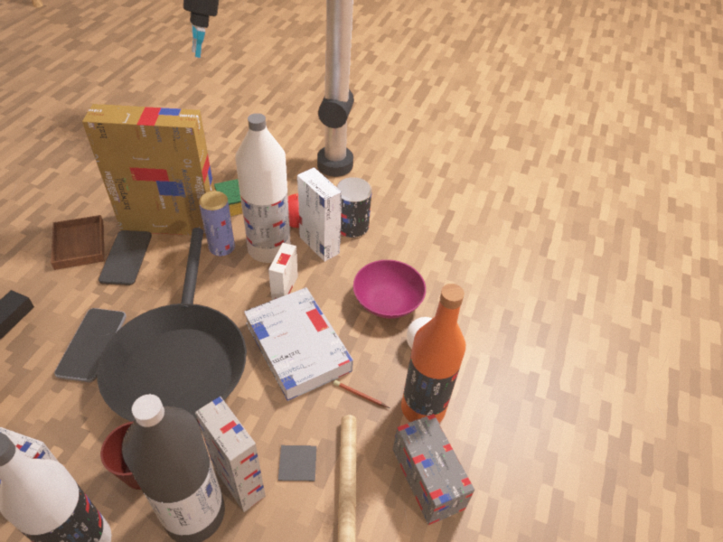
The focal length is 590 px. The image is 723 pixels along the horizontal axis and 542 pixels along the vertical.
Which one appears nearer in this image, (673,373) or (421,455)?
(421,455)

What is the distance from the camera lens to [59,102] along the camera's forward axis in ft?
5.031

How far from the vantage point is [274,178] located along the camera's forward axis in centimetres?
104.4

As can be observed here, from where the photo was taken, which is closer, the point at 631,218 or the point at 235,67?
the point at 631,218

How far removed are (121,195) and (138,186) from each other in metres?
0.047

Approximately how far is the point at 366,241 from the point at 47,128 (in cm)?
86.2

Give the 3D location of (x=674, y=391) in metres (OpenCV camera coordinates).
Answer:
(0.550, 0.212, 1.037)

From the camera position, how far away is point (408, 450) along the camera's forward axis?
861mm

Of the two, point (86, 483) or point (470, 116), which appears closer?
point (86, 483)

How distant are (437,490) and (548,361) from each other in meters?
0.366

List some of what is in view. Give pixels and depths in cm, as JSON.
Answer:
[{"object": "bowl", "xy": [389, 288], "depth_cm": 115.9}, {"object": "can", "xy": [217, 223], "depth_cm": 112.8}, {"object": "pan", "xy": [173, 352], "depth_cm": 103.7}, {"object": "box", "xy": [432, 469], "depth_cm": 84.2}]

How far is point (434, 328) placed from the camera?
815 mm

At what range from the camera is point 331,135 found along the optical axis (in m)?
1.317

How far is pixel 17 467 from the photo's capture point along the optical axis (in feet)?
2.050

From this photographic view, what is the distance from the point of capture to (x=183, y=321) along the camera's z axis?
1066mm

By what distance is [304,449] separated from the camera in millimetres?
930

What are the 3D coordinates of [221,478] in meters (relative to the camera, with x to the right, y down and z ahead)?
(-0.209, 0.311, 0.885)

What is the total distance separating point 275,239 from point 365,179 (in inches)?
13.04
